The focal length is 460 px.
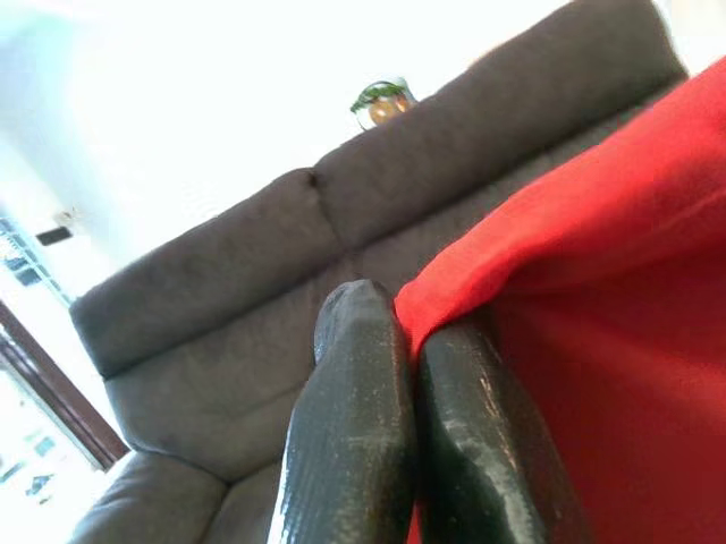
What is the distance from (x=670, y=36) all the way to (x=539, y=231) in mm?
1046

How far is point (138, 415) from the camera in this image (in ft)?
3.29

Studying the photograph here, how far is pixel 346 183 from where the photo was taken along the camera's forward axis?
0.89 m

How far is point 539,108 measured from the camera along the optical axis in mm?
827

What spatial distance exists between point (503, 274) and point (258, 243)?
880 mm

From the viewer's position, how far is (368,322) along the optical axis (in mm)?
68

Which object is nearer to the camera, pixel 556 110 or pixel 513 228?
pixel 513 228

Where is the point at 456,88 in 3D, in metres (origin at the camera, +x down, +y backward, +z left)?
(-0.332, -0.845, -0.169)

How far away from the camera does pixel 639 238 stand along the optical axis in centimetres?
6.9

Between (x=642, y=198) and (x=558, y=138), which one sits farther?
(x=558, y=138)

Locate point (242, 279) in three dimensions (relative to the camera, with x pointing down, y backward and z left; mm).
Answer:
(20, -931, 247)

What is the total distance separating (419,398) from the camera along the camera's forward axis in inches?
2.49

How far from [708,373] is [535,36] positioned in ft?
2.96

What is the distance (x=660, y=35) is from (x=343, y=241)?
697 millimetres

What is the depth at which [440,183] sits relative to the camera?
0.85 meters

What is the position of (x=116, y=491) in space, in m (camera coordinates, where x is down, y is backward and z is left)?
(0.445, -0.918, 0.497)

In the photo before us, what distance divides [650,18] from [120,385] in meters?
1.31

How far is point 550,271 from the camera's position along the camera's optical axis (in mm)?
72

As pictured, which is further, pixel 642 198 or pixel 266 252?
pixel 266 252

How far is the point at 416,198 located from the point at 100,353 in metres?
0.78

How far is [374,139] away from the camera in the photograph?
34.35 inches
